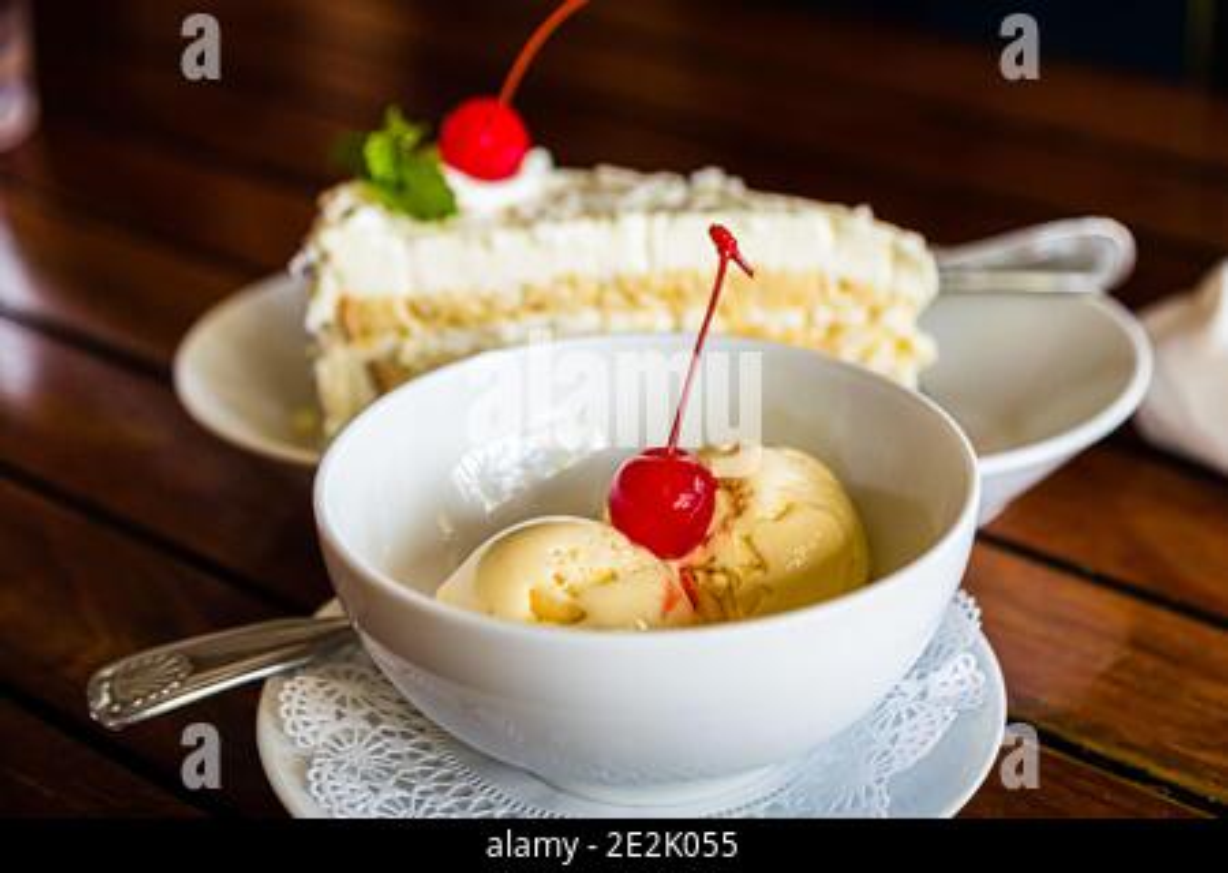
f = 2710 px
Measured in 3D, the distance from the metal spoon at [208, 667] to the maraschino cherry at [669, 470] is 8.9 centimetres.
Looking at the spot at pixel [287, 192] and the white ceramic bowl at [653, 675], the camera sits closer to the white ceramic bowl at [653, 675].
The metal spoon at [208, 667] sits 47.8 centimetres from the camera.
